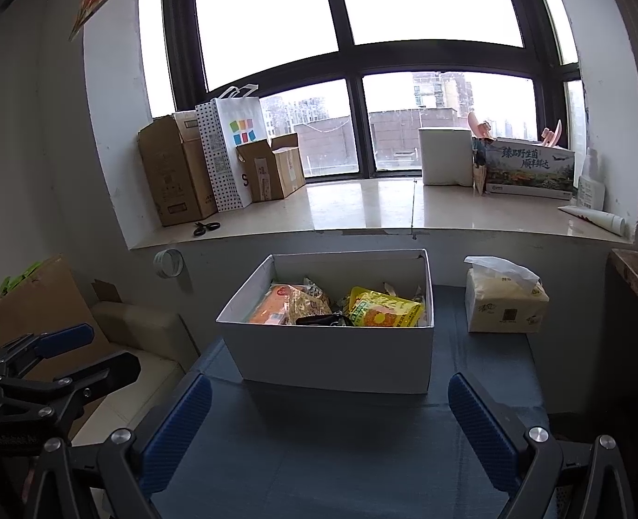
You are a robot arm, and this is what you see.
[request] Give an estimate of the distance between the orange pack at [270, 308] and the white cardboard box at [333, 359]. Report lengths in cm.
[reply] It's about 14.5 cm.
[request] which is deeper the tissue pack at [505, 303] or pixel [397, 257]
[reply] Looks like pixel [397, 257].
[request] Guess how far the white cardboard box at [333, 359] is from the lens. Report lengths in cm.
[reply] The camera is 34.4 cm from the white cardboard box at [333, 359].
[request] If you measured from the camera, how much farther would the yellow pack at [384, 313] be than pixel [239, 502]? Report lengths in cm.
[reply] Estimated 16.3 cm.
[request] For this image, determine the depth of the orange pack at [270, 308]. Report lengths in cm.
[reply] Looks like 44.3 cm.
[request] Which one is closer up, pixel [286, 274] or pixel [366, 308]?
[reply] Pixel [366, 308] sits closer.
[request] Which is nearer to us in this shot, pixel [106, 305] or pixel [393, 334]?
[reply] Pixel [393, 334] sits closer.
